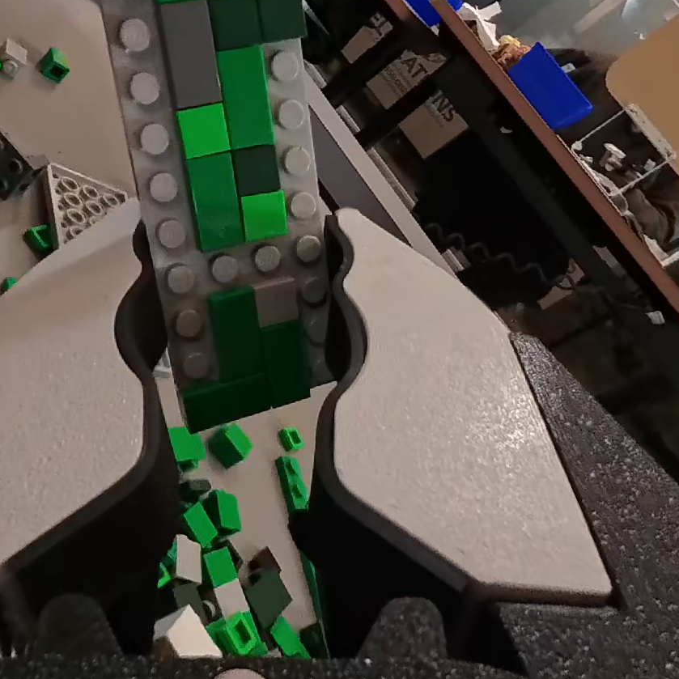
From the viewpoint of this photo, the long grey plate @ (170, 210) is 0.10 metres away.
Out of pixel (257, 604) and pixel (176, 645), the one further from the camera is pixel (257, 604).
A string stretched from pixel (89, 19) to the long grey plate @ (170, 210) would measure 0.25 metres.
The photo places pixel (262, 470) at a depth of 0.22 metres.
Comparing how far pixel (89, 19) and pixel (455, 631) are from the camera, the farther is pixel (89, 19).
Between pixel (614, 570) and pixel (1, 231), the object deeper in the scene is pixel (1, 231).
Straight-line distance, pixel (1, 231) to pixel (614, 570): 0.17 metres.
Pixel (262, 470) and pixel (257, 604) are 0.05 metres apart.
